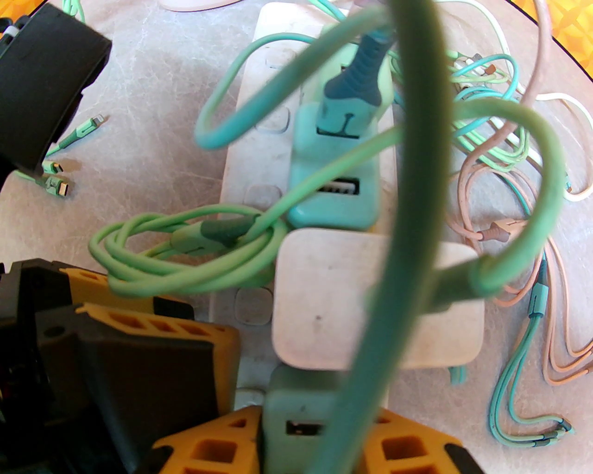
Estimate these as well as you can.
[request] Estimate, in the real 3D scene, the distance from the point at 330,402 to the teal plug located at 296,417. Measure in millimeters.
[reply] 10 millimeters.
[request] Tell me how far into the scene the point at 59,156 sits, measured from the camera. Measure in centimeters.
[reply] 15.4 centimeters.
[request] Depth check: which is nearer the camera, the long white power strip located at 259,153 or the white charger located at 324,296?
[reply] The white charger.
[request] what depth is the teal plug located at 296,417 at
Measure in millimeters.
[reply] 73 millimeters.
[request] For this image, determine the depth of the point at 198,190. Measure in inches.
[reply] 6.2 inches.
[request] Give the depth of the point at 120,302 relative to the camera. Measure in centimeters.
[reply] 10.8 centimeters.
